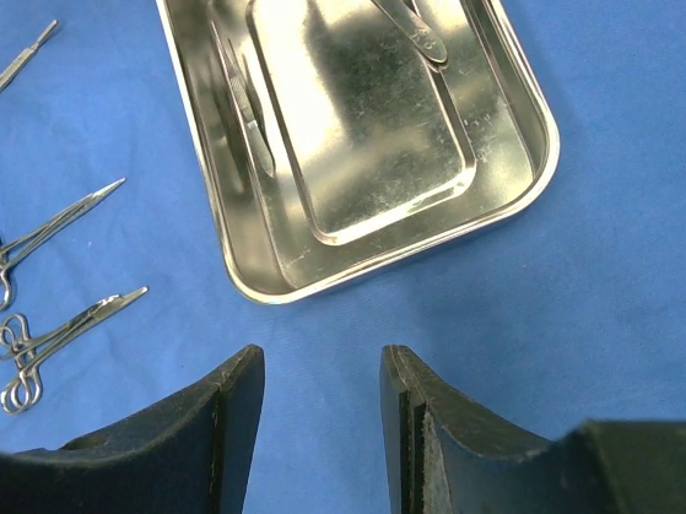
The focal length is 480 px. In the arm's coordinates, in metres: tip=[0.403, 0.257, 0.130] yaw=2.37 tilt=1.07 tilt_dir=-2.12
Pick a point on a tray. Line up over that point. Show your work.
Tray: at (352, 153)
Spot straight below the gripper: (401, 359)
Error right in the image ≈ -0.024 m
Error up in the image ≈ 0.112 m
Image right, in the arm's axes = (cos(yaw), sin(yaw)) = (cos(2.37), sin(2.37)) = (-0.717, 0.697)
Image up, in the arm's axes = (-sin(yaw), cos(yaw)) = (-0.697, -0.717)
Move = error right × image right + error up × image up = -0.024 × (-0.717, 0.697) + 0.112 × (-0.697, -0.717) = (-0.061, -0.097) m
New position = tip + move = (0.403, 0.257) + (-0.061, -0.097) = (0.342, 0.160) m
Length of the move = √((-0.061)² + (-0.097)²) = 0.115 m
Lined up before moving (within 0.02 m)? 0.115 ≥ 0.02, so no
